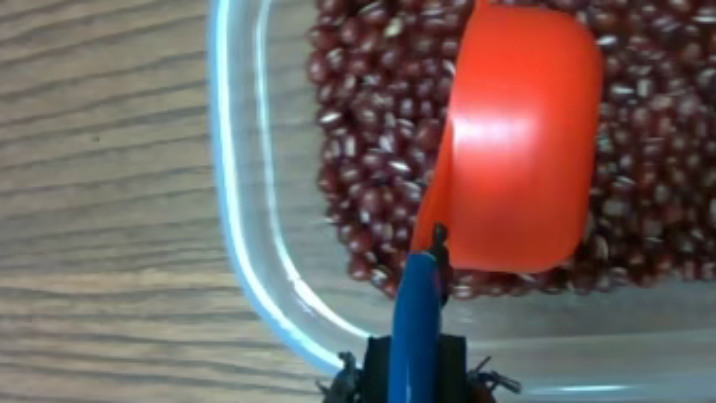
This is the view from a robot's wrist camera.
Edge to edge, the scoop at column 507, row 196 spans 3.1 centimetres.
